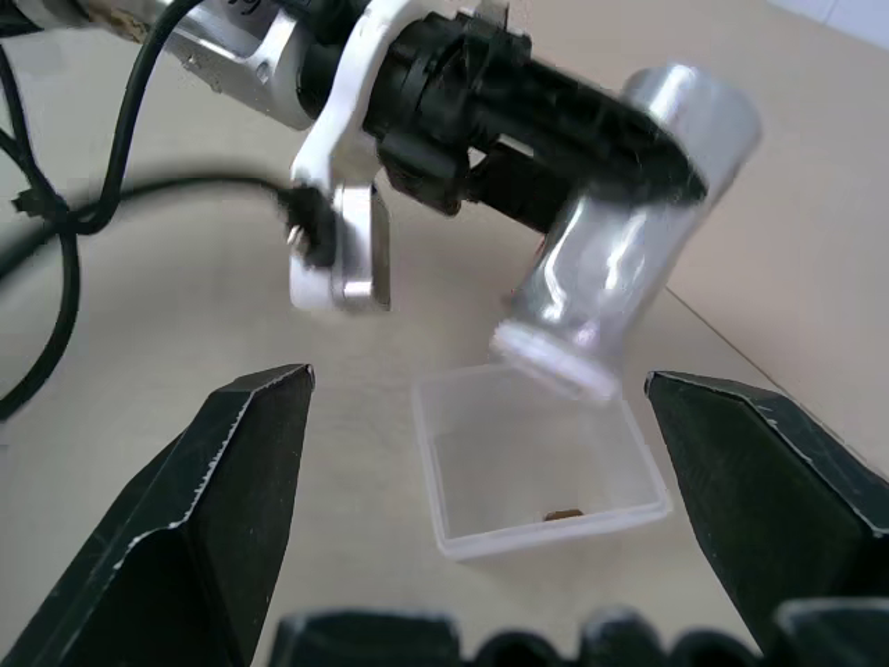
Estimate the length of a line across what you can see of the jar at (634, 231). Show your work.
Physical size ≈ 3.7 cm
Edge pixels: (576, 200), (678, 255)
Size in pixels = √((678 − 576)² + (255 − 200)²) = 116 px
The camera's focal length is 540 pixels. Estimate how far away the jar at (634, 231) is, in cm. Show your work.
Depth = focal length × physical size ÷ size in pixels = 540 × 3.7 ÷ 116 = 17.2 cm
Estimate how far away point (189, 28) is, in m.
0.199
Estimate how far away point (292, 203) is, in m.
0.160
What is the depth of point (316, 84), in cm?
19.6
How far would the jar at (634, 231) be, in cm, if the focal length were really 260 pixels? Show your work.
Depth = focal length × physical size ÷ size in pixels = 260 × 3.7 ÷ 116 = 8.3 cm
